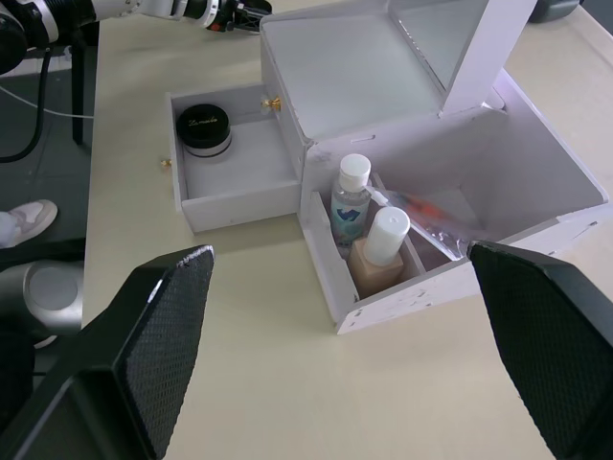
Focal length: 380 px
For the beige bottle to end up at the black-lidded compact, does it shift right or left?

left

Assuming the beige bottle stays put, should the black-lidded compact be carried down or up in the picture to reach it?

down

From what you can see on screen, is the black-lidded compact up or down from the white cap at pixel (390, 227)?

up

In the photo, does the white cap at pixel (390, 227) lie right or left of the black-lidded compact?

right

